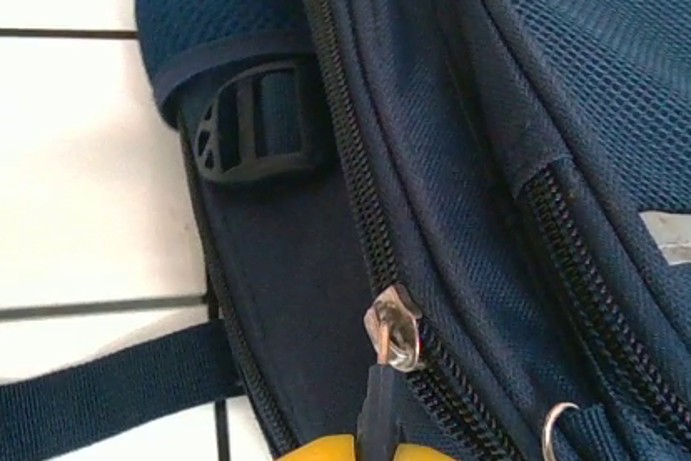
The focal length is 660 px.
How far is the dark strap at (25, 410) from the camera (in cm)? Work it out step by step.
Actual span: about 2.2 cm
Opposite edges: (19, 383), (38, 459)
Span in pixels = sqrt((38 - 19)^2 + (459 - 383)^2) = 78 px
Depth = focal length * actual span / span in pixels = 660 * 2.2 / 78 = 18.6 cm
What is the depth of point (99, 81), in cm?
22.8
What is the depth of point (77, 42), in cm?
23.1
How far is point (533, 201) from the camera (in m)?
0.12
